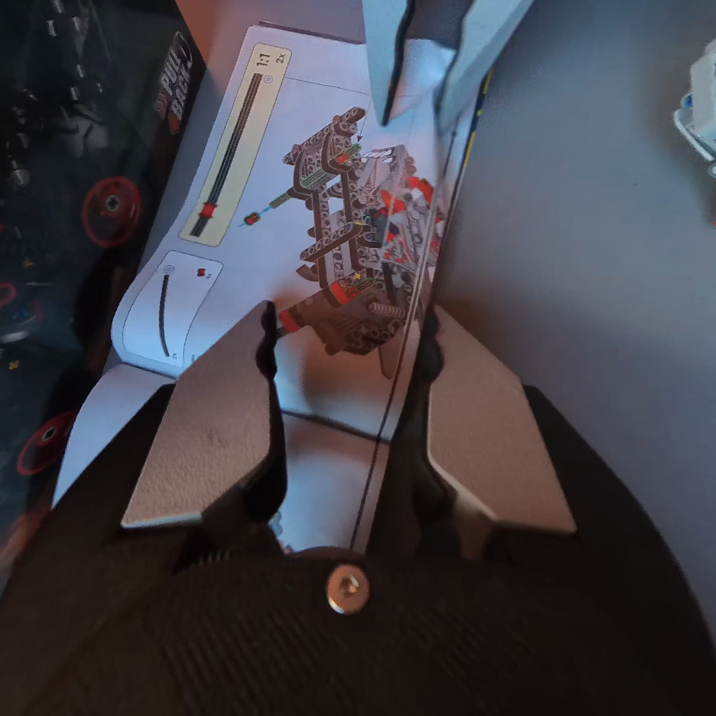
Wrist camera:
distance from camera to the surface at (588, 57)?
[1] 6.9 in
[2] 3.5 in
1

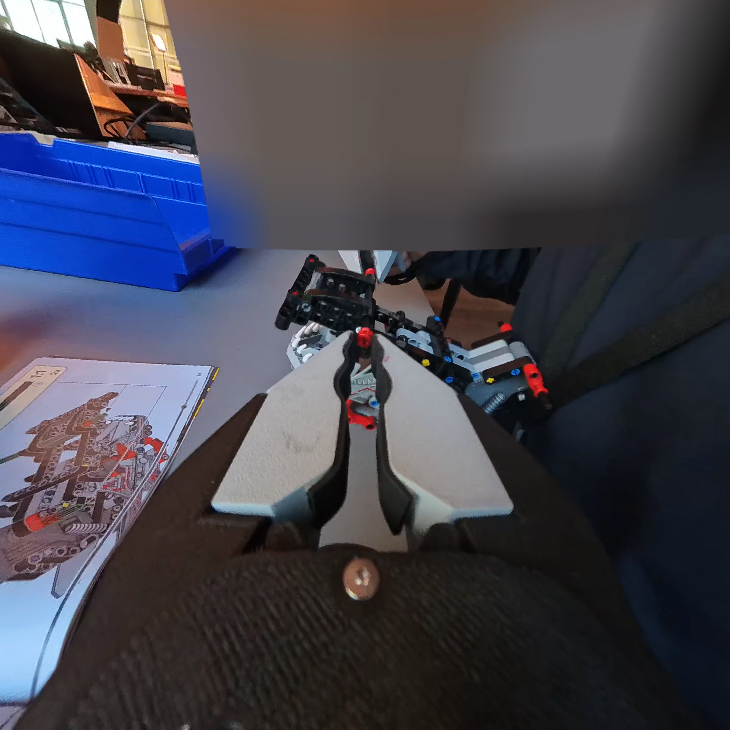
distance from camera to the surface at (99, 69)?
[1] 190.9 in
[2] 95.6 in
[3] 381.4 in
2

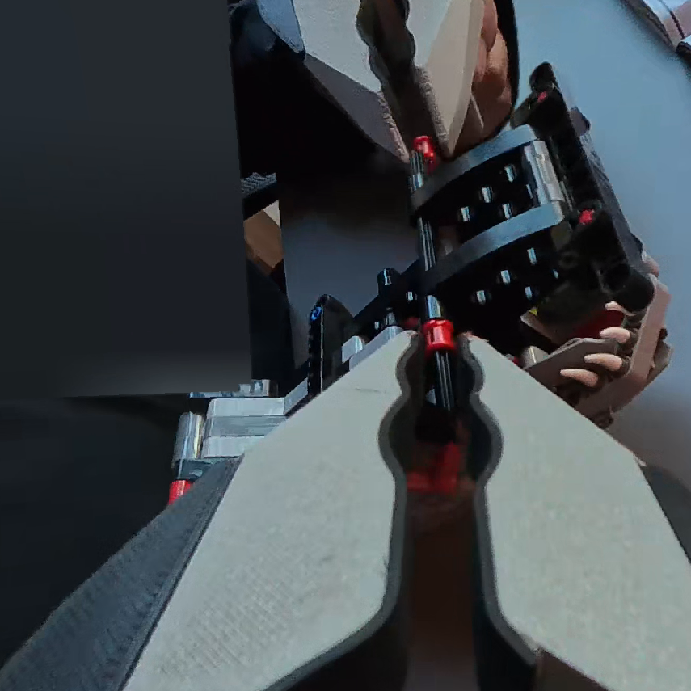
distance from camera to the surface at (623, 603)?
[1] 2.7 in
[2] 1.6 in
1

